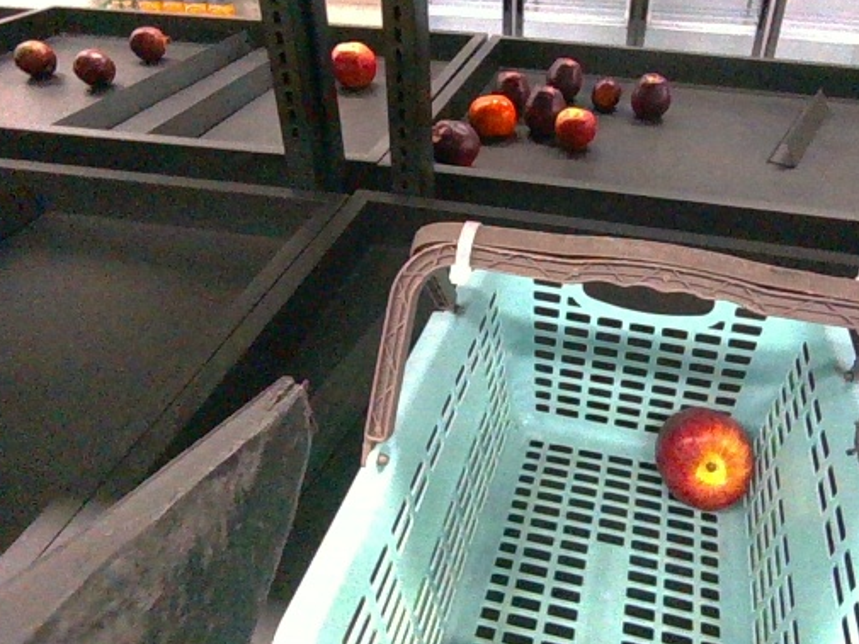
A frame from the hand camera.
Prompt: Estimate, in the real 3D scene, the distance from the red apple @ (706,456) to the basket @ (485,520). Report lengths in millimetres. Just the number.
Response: 183

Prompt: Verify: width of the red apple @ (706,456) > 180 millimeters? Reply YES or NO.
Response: NO

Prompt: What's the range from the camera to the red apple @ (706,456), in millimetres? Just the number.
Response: 533

